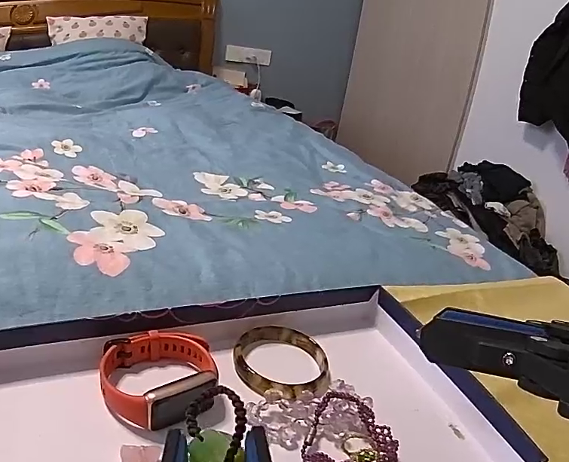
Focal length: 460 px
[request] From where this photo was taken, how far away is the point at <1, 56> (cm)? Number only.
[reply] 150.7
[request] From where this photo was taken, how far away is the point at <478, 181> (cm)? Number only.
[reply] 166.9
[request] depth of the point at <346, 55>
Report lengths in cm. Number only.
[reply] 261.5
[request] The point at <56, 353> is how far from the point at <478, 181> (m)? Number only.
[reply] 1.702
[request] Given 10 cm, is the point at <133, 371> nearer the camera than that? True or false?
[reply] false
